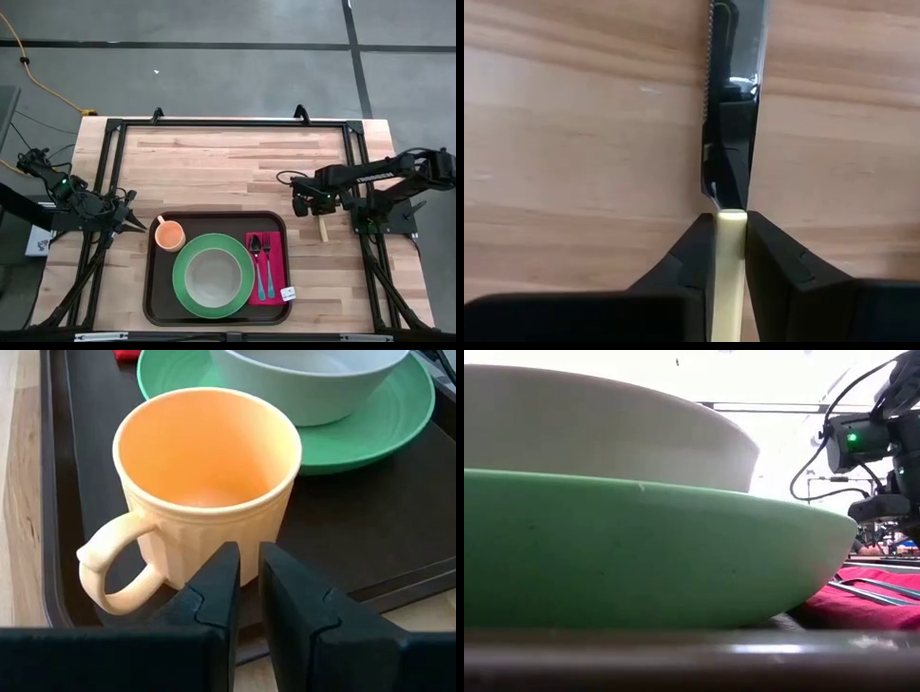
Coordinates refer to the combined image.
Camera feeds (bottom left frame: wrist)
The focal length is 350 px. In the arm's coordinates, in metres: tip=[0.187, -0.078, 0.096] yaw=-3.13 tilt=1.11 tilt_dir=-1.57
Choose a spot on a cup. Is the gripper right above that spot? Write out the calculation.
Cup: pixel (208, 474)
Where the gripper would land: (236, 662)
Gap right in the picture: about -0.017 m
Gap up in the picture: about 0.104 m
Picture right, in the arm's axes = (cos(yaw), sin(yaw)) = (cos(-3.13), sin(-3.13)) = (-1.000, -0.012)
Picture up, in the arm's axes = (-sin(yaw), cos(yaw)) = (0.012, -1.000)
Move = gap right * picture right + gap up * picture up = -0.017 * (-1.000, -0.012) + 0.104 * (0.012, -1.000) = (0.018, -0.104) m
New position = tip + move = (0.187, -0.078) + (0.018, -0.104) = (0.205, -0.182) m
Length of the move = sqrt(0.018^2 + (-0.104)^2) = 0.106 m
Lined up (within 0.02 m)? 0.106 >= 0.02, so no
